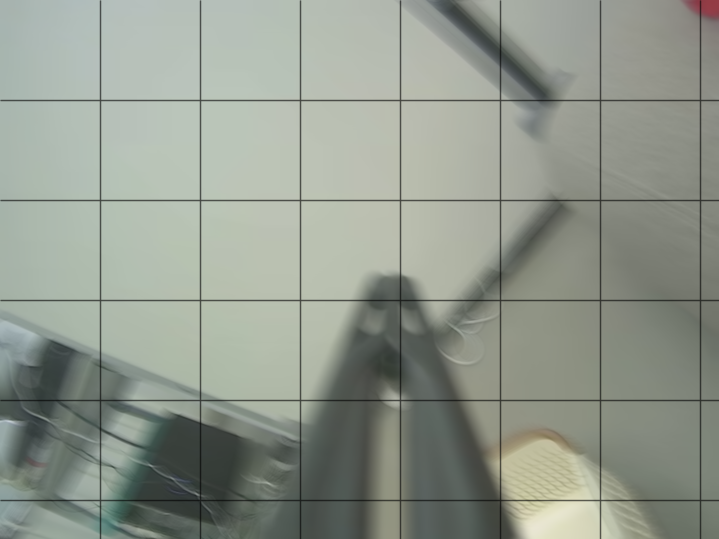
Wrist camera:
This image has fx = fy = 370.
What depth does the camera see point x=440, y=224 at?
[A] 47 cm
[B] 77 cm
[B] 77 cm
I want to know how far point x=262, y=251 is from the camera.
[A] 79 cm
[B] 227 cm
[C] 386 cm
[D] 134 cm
[A] 79 cm
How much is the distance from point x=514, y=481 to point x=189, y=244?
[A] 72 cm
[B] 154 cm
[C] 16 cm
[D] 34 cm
[A] 72 cm
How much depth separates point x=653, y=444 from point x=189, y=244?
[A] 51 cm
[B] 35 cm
[B] 35 cm
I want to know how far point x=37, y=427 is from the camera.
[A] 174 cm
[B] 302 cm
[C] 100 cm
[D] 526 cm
[C] 100 cm
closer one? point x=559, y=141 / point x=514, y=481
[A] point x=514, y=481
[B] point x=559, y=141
[B] point x=559, y=141
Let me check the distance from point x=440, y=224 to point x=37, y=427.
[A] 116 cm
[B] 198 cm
[A] 116 cm
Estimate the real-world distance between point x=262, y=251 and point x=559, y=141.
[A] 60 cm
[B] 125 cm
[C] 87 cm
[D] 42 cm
[A] 60 cm
